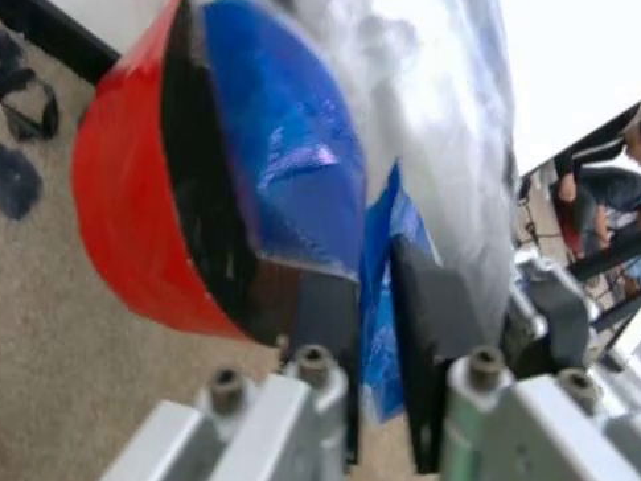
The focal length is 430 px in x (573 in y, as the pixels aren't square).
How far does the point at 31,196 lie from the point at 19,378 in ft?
0.462

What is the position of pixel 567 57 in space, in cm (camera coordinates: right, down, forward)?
(32.7, -18.1, 55.5)

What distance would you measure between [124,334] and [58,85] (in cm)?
22.7

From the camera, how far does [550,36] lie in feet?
1.746

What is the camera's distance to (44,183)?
1.504ft

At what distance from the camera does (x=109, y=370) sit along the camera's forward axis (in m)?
0.450

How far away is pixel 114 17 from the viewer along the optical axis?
483 millimetres

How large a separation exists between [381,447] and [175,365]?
1.249ft

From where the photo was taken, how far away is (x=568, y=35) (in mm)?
532

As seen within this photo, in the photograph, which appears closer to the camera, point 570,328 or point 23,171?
point 570,328

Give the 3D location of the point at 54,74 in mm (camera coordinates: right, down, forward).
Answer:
(-300, -141, 498)

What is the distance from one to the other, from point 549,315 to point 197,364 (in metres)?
0.414

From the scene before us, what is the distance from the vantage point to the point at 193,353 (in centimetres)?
52.9

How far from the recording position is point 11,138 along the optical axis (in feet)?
1.465

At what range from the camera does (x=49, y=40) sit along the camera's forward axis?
1.602 feet

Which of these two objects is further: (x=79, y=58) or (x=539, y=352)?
(x=79, y=58)

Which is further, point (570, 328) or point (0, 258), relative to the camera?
point (0, 258)
